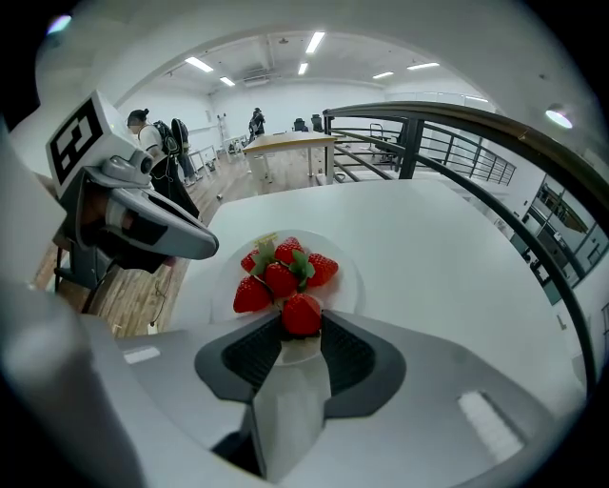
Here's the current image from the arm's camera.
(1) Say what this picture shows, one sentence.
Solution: A fisheye gripper view of red strawberries on a white plate on a white table, with a second gripper to the left and a large bright room behind.
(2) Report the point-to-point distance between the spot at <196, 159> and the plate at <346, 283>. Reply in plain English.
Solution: Going straight from the spot at <196, 159> to the plate at <346, 283> covers 231.5 inches.
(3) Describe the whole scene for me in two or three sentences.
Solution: A wrist or hand-held gripper camera looks down at a white table with a plate of red strawberries, one of them right at the gripper's jaws. Another gripper with a black-and-white square marker is on the left. Behind is a bright room with a wood floor, a dark metal railing, another table and a person wearing a cap.
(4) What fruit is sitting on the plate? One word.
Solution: Strawberries
